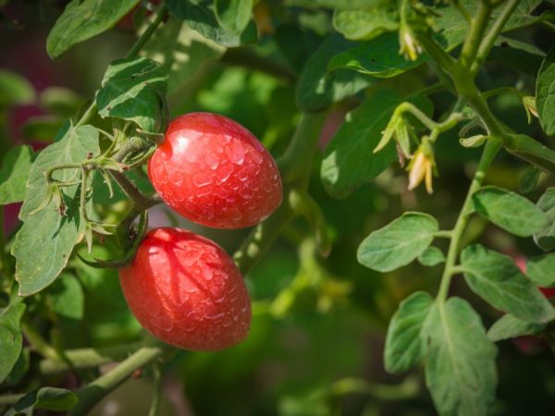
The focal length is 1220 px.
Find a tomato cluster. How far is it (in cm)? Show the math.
Pixel: (191, 261)
Endpoints: (178, 346), (223, 116)
Apparent size = sqrt((223 - 178)**2 + (346 - 116)**2) = 234 px
Real size ~ 7.8 cm
Distance from the camera = focal length * real size / apparent size = 1220 * 7.8 / 234 = 40.7 cm
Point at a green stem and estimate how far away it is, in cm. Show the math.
Pixel: (465, 216)
Endpoints: (437, 299), (493, 139)
Apparent size = sqrt((493 - 437)**2 + (299 - 139)**2) = 170 px
Real size ~ 5.3 cm
Distance from the camera = focal length * real size / apparent size = 1220 * 5.3 / 170 = 38.0 cm
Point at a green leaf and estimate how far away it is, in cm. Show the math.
Pixel: (49, 223)
Endpoints: (27, 295), (75, 128)
Apparent size = sqrt((75 - 27)**2 + (295 - 128)**2) = 174 px
Real size ~ 5.5 cm
Distance from the camera = focal length * real size / apparent size = 1220 * 5.5 / 174 = 38.6 cm
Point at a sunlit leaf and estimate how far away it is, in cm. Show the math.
Pixel: (398, 242)
Endpoints: (360, 263), (437, 221)
Apparent size = sqrt((437 - 360)**2 + (263 - 221)**2) = 88 px
Real size ~ 2.8 cm
Distance from the camera = focal length * real size / apparent size = 1220 * 2.8 / 88 = 38.8 cm
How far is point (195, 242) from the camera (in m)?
0.417
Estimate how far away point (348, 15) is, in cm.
37.1
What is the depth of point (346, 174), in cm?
42.4
